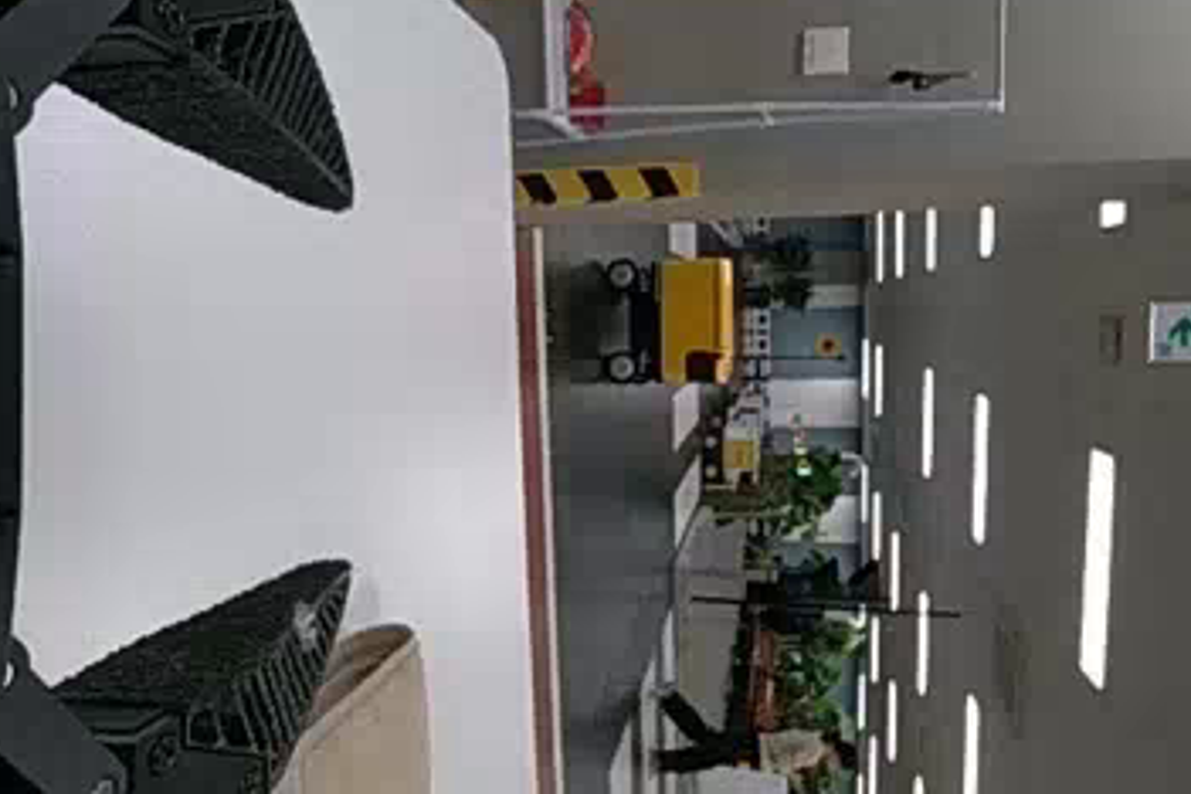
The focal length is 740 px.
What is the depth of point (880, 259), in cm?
862.4
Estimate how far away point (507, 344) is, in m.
0.677
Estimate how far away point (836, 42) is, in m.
2.046
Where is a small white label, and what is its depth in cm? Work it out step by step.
Position in the image: (1185, 327)
Edges: (1185, 303), (1185, 361)
Apparent size = 361 - 303 = 58 px
Real size ≈ 22.1 cm
Depth = focal length · real size / apparent size = 740 · 22.1 / 58 = 282.0 cm
